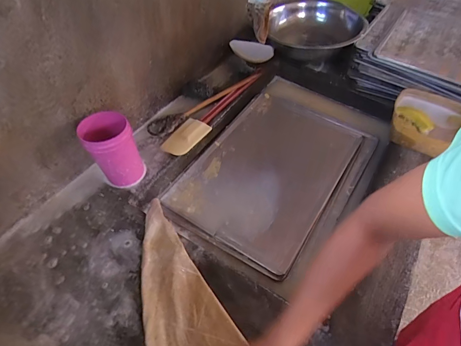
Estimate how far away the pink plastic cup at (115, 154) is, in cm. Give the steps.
Endpoints: (93, 113), (136, 184)
Real size ≈ 16.8 cm
Size in pixels = √((136 - 93)² + (184 - 113)²) = 83 px
Focal length ≈ 300 px
Depth = focal length · real size / size in pixels = 300 · 16.8 / 83 = 60.7 cm
